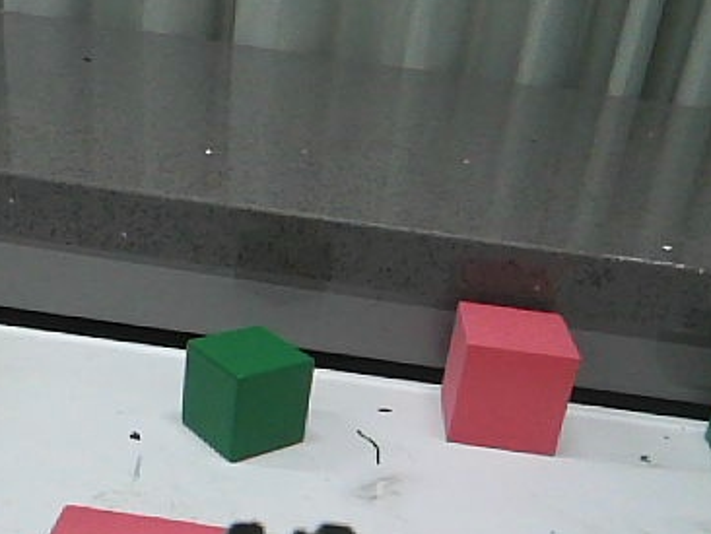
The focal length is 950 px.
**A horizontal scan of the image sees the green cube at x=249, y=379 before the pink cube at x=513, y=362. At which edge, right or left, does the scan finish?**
right

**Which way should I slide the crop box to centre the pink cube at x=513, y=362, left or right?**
right

